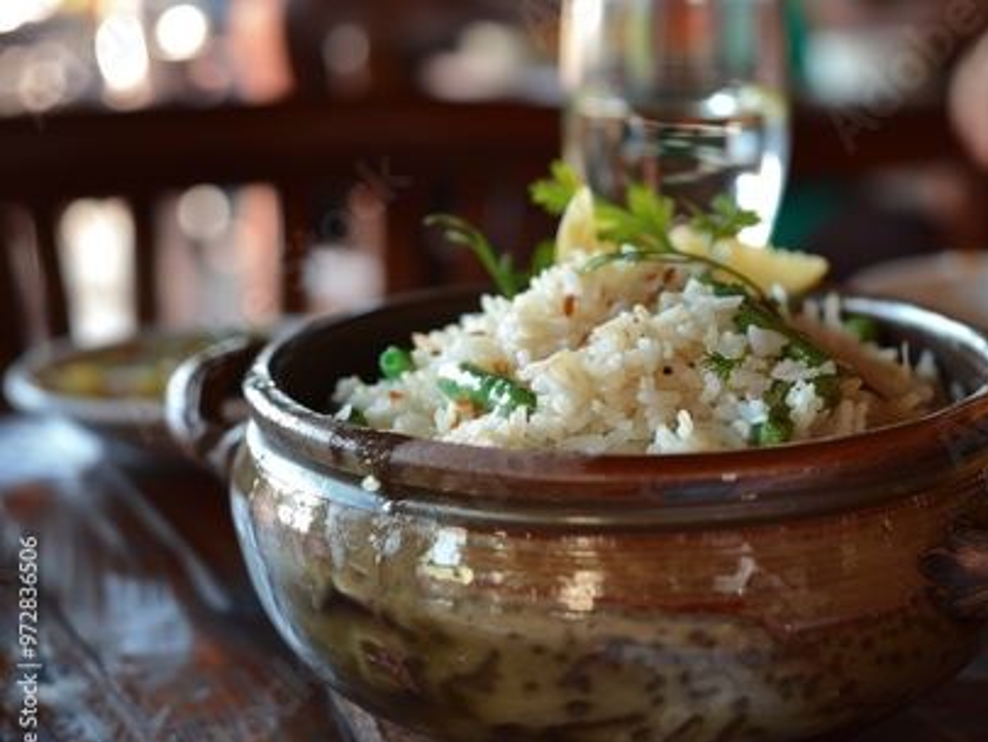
Input: What is the depth value of the brown ceramic pot located at (647, 557), in centimetres? Return JSON.
Output: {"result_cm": 47.6}
Input: Does the cilantro sprig located at (611, 225) fall at a range of less than 40 centimeters from the camera? Return JSON.
Output: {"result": false}
Input: How far are pixel (618, 538) and the brown ceramic pot located at (647, 557) from each other, in centimetres? Return JSON.
Output: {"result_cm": 0.8}
